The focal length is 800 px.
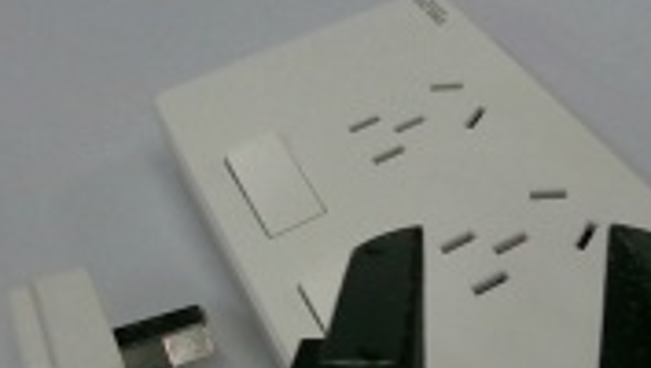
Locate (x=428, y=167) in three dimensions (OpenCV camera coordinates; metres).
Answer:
(0.024, -0.004, 0.181)

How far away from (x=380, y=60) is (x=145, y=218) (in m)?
0.075

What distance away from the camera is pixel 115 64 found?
0.895 ft

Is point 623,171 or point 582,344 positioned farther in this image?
point 623,171

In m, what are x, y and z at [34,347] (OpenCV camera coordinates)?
(-0.052, 0.030, 0.152)

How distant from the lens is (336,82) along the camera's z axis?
8.15 inches

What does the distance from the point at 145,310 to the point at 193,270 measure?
0.015m

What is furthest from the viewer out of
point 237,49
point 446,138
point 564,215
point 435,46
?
point 237,49

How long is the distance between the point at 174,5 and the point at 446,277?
0.564 feet

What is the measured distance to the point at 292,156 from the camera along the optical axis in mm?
190

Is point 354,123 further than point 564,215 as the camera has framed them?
Yes

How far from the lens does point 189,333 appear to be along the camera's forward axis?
0.167 meters

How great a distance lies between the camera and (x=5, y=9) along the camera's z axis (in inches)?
12.10

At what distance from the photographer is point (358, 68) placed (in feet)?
0.689

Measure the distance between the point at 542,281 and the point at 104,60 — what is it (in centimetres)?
17.6

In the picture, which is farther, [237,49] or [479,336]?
[237,49]

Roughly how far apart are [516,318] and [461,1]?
5.69 inches

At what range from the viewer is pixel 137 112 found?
0.254m

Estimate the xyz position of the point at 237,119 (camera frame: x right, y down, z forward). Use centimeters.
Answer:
(-2.1, -1.6, 20.4)

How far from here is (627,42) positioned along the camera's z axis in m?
0.237

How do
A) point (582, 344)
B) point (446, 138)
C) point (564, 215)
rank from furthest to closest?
point (446, 138)
point (564, 215)
point (582, 344)

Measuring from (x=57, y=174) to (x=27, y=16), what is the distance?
3.45 inches

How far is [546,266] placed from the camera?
6.12 inches
